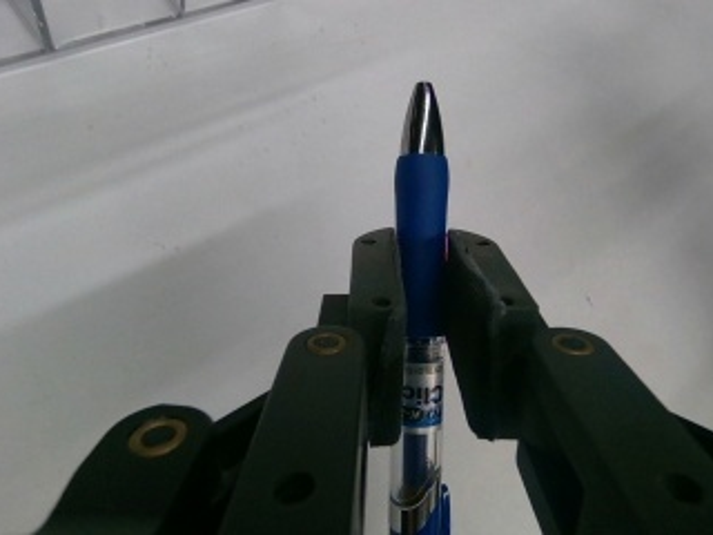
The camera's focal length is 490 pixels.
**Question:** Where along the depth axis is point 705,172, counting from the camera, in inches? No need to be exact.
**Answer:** 11 inches

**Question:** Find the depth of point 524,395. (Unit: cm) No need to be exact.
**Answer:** 7 centimetres

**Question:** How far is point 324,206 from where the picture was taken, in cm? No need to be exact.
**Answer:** 17 centimetres

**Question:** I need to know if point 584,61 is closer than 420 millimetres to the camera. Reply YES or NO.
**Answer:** YES

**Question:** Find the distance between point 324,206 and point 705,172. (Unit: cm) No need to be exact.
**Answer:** 24 centimetres

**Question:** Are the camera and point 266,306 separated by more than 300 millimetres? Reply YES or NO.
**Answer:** NO

